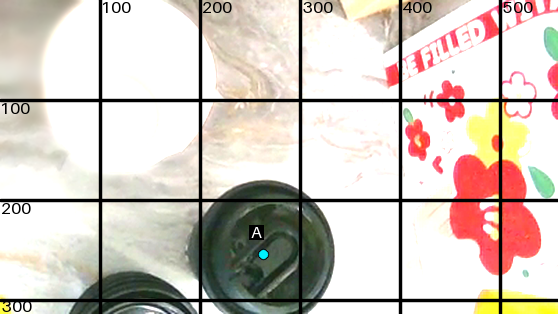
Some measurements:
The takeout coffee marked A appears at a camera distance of 32.1 centimeters.
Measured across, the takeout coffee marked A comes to 8.7 centimeters.
